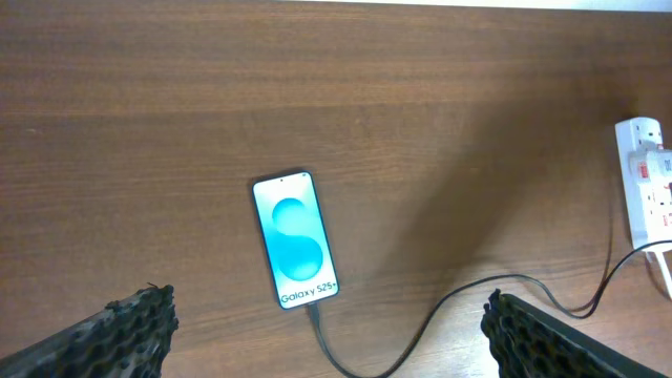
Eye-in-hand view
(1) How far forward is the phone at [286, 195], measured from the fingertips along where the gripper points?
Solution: Around 11.9 inches forward.
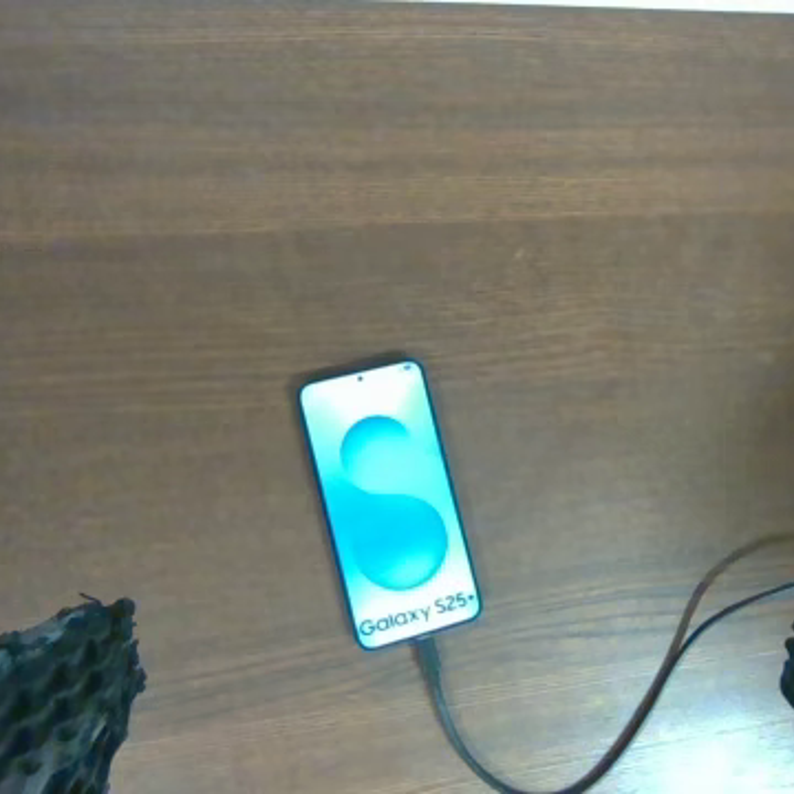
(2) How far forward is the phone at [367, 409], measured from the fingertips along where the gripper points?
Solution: Around 12.0 inches forward.
